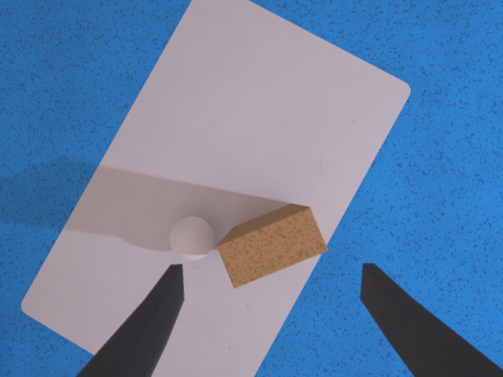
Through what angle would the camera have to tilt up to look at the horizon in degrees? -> 87
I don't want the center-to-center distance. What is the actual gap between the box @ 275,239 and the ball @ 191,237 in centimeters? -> 1.7
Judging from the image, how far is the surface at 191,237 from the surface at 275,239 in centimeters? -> 9.7
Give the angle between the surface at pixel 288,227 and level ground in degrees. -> 0
